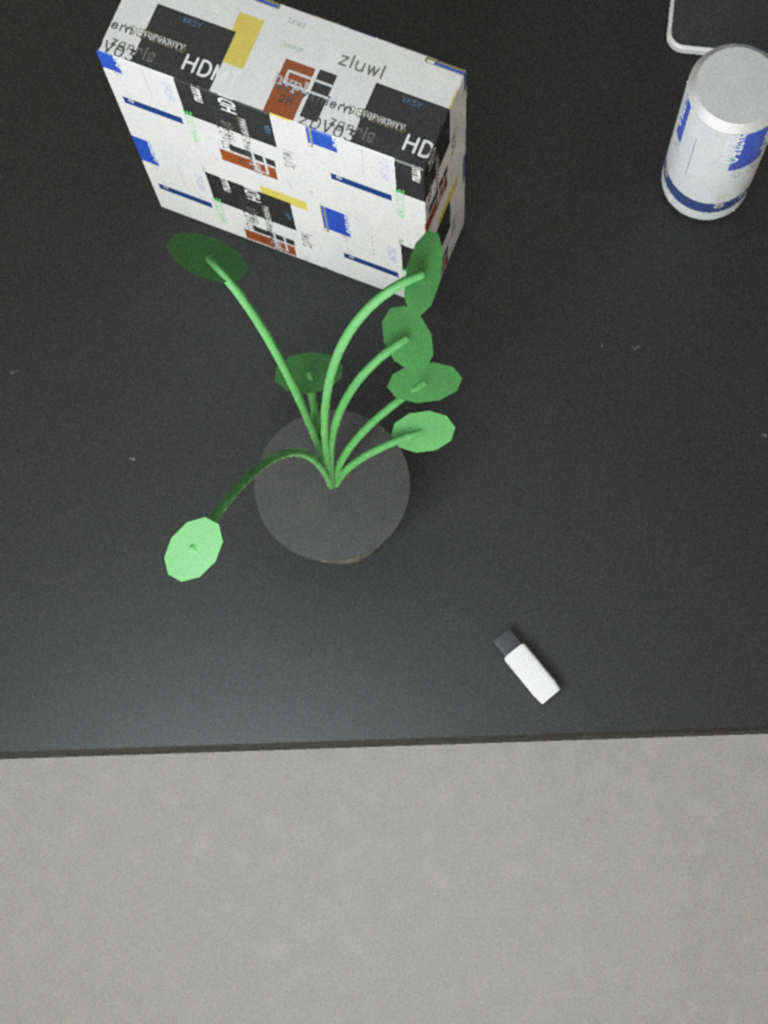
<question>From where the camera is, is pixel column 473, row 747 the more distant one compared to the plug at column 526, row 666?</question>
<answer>Yes.</answer>
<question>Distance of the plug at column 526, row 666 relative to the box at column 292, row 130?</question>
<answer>33.5 cm.</answer>
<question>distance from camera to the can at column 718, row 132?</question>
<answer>98.0 cm.</answer>
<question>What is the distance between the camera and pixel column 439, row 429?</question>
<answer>94.5 cm.</answer>
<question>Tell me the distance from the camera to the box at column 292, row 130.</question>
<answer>91.1 cm.</answer>
